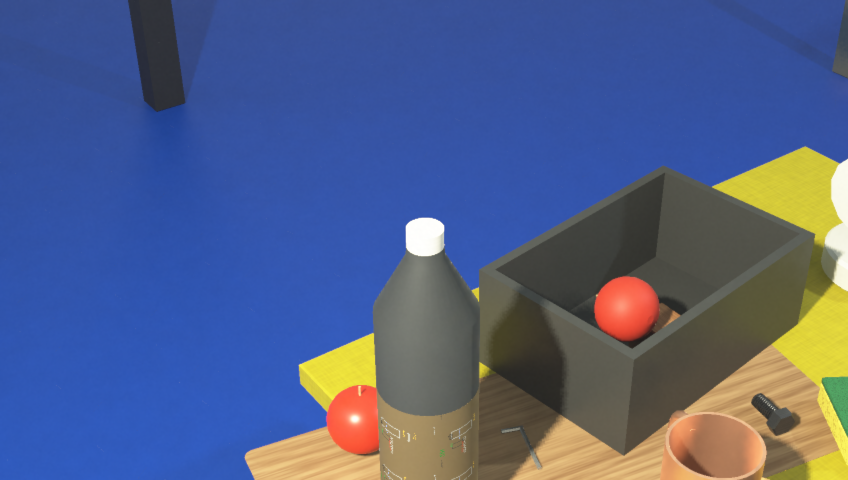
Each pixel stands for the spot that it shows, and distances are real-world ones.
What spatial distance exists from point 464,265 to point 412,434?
1.655m

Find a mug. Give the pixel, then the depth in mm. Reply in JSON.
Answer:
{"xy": [711, 448], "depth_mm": 1092}

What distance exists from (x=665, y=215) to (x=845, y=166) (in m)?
0.205

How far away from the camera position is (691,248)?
140.3cm

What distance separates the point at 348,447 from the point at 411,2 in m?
2.892

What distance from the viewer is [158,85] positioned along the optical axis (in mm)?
3247

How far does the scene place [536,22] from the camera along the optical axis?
147.31 inches

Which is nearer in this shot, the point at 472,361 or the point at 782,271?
the point at 472,361

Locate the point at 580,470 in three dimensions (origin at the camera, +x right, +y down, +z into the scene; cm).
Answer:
(15.0, 22.1, 116.1)

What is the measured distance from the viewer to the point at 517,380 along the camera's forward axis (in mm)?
1259

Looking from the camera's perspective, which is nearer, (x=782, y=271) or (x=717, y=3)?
(x=782, y=271)

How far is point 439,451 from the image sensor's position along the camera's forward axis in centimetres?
102.2

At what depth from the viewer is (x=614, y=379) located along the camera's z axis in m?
1.141

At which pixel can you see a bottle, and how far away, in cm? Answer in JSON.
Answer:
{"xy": [427, 364], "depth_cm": 96.8}

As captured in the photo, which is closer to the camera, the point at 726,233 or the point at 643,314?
the point at 643,314

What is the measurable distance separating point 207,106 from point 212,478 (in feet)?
4.694

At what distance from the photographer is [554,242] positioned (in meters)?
1.288

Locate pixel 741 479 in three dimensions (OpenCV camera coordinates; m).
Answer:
(0.263, 0.198, 1.005)

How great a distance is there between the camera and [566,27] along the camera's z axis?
3707mm
